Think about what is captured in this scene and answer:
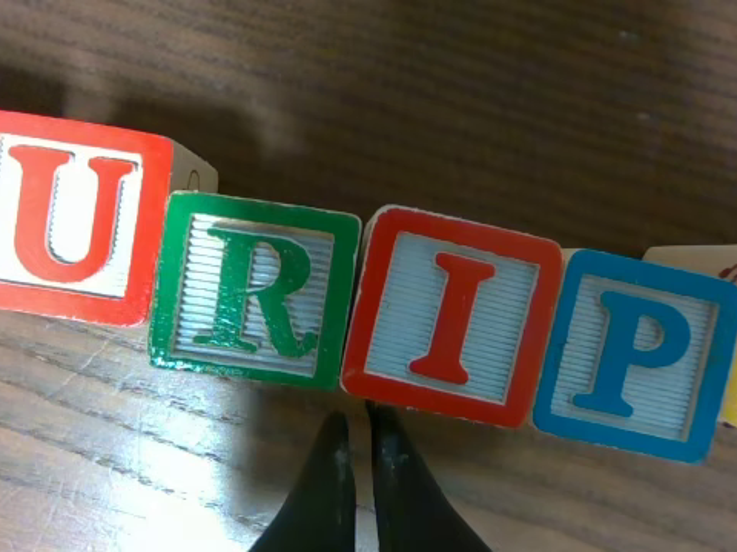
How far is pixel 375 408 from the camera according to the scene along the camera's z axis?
0.325 ft

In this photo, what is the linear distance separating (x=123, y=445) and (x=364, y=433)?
5.8 cm

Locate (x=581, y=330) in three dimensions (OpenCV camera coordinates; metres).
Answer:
(0.033, 0.008, 0.078)

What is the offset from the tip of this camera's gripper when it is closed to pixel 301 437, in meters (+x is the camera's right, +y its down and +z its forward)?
(-0.011, 0.001, 0.013)

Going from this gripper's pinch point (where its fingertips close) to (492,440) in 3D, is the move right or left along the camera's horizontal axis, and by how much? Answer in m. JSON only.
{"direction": "right", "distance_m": 0.031}

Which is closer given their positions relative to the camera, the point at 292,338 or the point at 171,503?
the point at 292,338

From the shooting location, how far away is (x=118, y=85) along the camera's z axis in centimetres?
10.2

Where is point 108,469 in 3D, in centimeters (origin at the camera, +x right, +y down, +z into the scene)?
(-5.6, 4.2, 10.5)

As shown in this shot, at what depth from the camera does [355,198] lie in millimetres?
106

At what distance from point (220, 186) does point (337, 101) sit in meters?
0.031

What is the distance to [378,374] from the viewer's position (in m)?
0.077

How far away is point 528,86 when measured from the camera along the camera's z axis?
10.7cm

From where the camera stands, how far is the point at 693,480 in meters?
0.112

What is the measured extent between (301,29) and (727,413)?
105mm

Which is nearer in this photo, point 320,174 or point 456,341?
point 456,341

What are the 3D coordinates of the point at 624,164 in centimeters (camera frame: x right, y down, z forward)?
(5.5, -2.4, 10.9)

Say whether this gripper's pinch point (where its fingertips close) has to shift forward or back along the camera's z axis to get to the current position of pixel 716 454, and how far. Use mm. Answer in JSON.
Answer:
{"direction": "forward", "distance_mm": 18}

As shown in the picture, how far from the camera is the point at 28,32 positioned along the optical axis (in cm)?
10.1

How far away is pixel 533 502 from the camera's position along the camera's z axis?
111mm

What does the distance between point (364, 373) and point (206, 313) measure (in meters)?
0.026

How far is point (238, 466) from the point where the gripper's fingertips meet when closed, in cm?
2.8

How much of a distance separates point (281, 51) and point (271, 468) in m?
0.089

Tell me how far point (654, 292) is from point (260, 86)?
0.084 metres

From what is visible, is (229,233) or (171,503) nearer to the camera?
(229,233)

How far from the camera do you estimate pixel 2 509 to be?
0.104 meters
